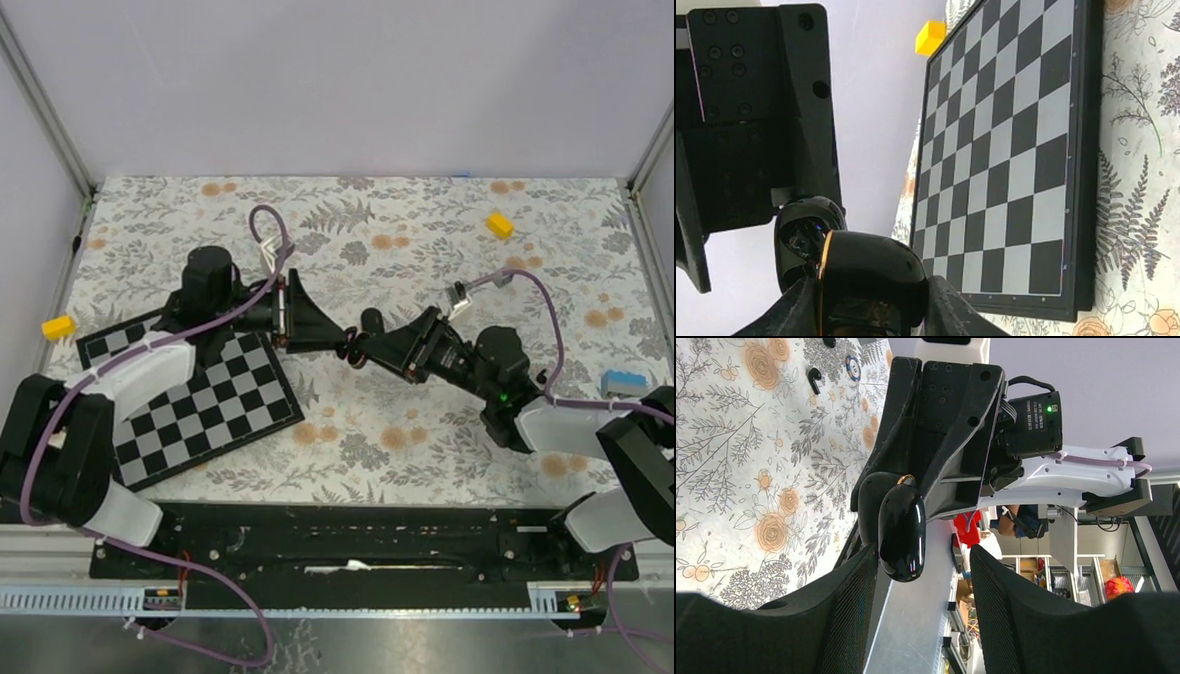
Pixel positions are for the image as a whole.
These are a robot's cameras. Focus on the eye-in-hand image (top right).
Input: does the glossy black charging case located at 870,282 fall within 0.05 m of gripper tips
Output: Yep
